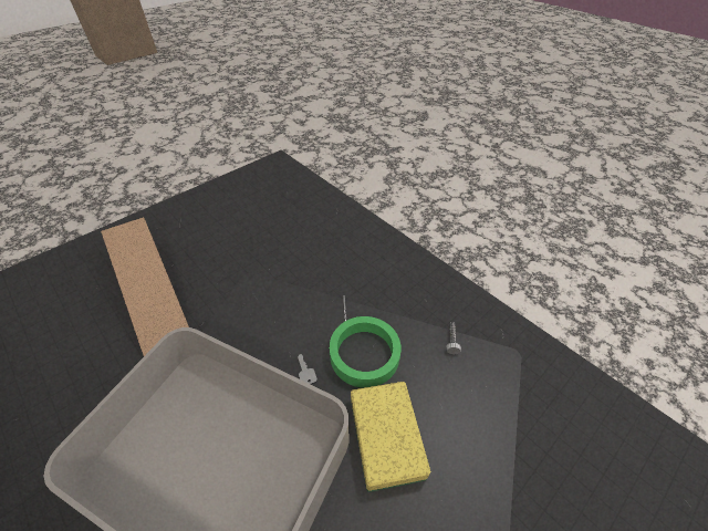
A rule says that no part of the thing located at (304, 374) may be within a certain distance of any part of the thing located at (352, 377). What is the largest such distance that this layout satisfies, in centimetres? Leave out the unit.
2.5

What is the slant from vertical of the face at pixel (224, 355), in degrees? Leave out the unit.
0

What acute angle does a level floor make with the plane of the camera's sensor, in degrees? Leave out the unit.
42

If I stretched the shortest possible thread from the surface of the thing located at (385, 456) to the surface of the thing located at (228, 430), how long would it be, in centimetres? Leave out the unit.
1.0

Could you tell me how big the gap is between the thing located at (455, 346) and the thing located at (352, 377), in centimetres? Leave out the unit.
6.6

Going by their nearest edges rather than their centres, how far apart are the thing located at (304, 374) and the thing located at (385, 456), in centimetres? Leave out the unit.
5.3

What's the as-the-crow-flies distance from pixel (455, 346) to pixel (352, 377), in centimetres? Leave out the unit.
14.9

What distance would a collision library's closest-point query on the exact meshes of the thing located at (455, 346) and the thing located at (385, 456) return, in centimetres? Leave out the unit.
8.6

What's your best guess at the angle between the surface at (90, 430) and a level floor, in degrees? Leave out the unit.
90

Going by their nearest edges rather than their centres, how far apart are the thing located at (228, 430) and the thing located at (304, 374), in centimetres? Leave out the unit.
1.8

